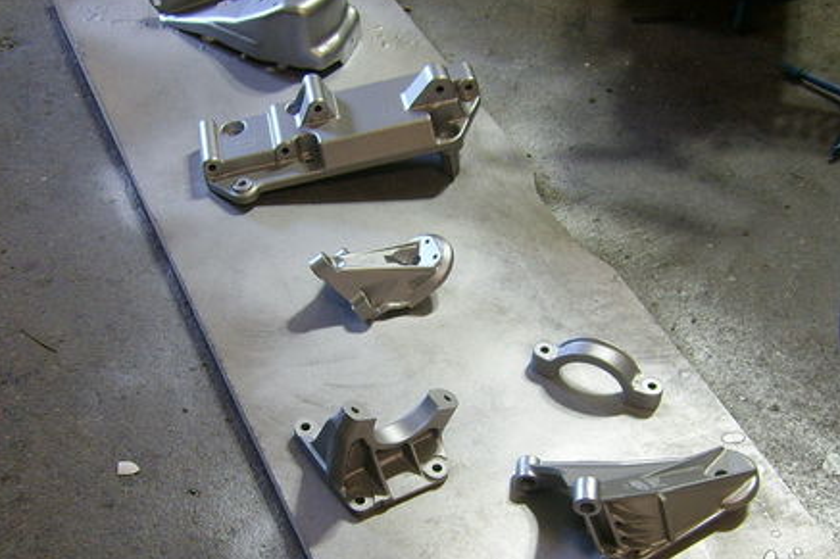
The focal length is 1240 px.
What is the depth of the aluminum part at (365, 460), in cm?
109.5
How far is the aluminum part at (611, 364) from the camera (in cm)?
117.0
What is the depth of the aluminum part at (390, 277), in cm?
123.5
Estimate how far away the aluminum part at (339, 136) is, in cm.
137.5
